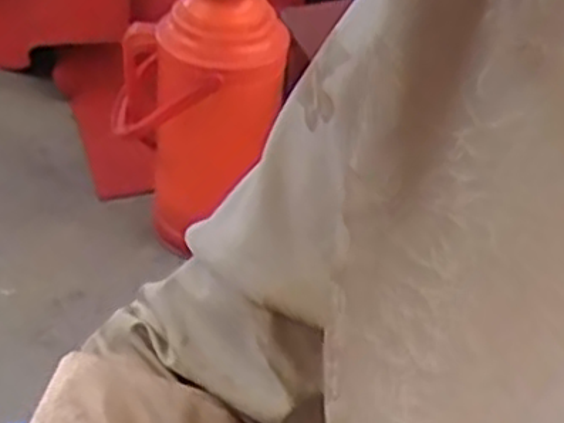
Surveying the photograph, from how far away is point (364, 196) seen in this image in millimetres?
226

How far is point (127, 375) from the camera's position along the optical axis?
322mm

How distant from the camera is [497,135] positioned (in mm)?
222

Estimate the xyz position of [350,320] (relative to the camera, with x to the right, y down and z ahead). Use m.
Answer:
(0.017, 0.028, 0.229)

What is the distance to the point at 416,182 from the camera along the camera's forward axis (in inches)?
8.91

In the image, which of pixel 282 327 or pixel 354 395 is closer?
pixel 354 395

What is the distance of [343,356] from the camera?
229 mm

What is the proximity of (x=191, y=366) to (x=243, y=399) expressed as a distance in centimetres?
2.4

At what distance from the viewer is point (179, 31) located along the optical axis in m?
1.035

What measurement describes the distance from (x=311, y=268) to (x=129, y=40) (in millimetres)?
841

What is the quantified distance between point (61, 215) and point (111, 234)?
2.98 inches

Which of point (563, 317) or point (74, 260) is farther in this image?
point (74, 260)

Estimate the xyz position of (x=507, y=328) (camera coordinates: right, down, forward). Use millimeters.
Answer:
(52, 27, 209)

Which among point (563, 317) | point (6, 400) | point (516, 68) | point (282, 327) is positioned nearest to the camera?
point (563, 317)

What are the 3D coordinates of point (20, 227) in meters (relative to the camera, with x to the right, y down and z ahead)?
(-0.359, 0.022, 1.215)

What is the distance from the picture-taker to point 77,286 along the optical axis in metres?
1.200

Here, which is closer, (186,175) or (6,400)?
(6,400)

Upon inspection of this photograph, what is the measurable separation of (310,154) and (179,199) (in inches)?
36.43

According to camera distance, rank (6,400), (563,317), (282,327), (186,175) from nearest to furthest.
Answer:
(563,317)
(282,327)
(6,400)
(186,175)

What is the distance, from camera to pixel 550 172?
21.1 cm

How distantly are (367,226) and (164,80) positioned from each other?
2.815 ft

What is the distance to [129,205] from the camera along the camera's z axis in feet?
4.249

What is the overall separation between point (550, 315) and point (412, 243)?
3.9 cm
